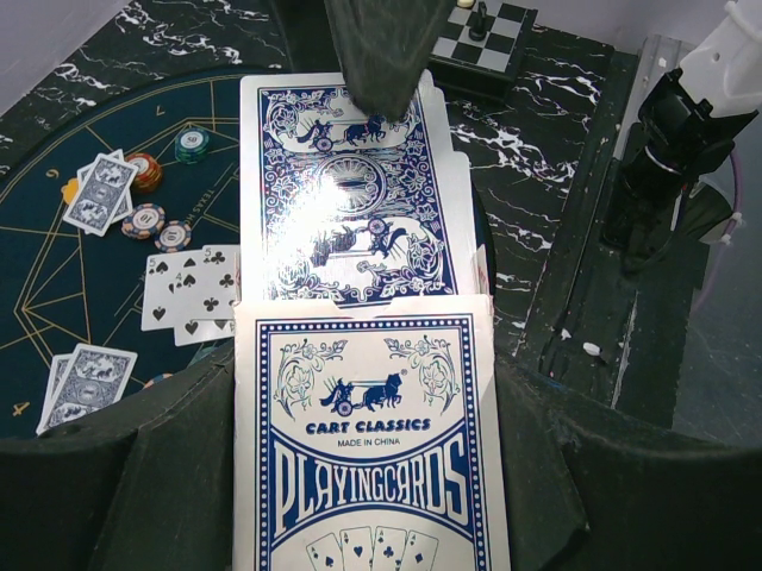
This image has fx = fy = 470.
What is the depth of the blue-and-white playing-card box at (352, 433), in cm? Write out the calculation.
Physical size ≈ 6.2 cm
Edges: (236, 433), (495, 433)
Size in the image = 495 - 236 = 259 px
Distance from the camera = focal length * physical size / size in the image = 470 * 6.2 / 259 = 11.3 cm
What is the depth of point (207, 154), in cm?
56.6
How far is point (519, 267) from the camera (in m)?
0.507
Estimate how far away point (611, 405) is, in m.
0.440
